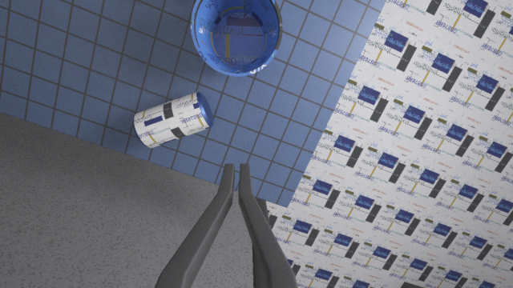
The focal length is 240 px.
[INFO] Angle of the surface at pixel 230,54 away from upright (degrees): 90
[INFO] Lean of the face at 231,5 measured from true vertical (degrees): 10
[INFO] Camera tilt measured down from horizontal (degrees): 74
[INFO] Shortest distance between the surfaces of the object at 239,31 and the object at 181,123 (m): 0.06
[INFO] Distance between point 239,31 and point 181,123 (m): 0.19
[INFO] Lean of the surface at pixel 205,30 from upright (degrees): 9
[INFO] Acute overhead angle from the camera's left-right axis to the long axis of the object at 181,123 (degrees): 19
